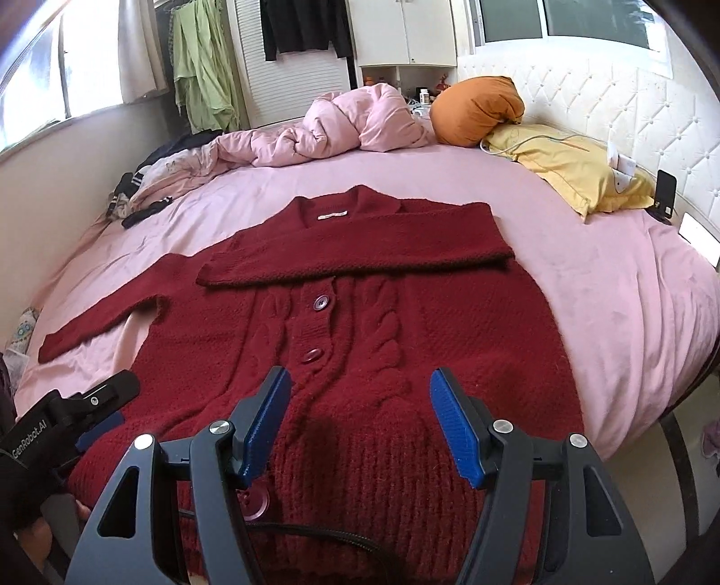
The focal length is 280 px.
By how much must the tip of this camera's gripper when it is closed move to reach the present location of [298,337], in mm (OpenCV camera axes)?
(-63, 0, 147)

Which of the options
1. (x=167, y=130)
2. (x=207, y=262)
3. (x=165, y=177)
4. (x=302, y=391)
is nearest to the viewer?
(x=302, y=391)

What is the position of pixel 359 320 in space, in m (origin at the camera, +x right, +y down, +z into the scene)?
(0.001, 0.019, 0.288)

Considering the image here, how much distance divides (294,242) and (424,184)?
0.338 metres

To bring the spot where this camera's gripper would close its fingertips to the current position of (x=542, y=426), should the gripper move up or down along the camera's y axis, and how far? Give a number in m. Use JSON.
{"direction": "down", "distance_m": 0.060}

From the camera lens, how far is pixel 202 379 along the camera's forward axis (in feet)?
0.823

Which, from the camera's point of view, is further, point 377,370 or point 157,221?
point 157,221

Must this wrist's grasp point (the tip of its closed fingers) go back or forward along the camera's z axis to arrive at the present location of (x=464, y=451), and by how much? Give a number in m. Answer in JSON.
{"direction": "back", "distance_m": 0.058}

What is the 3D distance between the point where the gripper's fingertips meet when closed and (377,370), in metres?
0.106

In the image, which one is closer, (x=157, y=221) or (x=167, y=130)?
(x=157, y=221)

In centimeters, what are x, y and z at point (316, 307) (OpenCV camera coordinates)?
(-4.8, 0.6, 31.3)

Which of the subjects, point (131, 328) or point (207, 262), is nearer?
point (131, 328)

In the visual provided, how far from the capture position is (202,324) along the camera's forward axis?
1.042 ft

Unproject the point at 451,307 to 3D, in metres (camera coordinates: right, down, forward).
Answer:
(0.099, 0.006, 0.284)

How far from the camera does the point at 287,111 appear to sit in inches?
54.23

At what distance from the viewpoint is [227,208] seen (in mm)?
631

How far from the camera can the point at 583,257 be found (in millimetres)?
333

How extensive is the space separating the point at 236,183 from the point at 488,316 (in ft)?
2.828

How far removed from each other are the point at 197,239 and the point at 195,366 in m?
0.380

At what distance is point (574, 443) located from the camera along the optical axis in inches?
2.20

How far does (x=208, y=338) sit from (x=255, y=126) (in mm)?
1669

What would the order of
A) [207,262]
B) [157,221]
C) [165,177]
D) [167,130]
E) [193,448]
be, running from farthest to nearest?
[167,130] → [165,177] → [157,221] → [207,262] → [193,448]

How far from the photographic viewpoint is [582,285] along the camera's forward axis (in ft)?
0.932

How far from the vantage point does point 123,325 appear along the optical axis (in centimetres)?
33.1

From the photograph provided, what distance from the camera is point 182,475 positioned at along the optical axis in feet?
0.189

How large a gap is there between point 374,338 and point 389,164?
612 millimetres

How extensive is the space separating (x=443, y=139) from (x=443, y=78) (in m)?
1.175
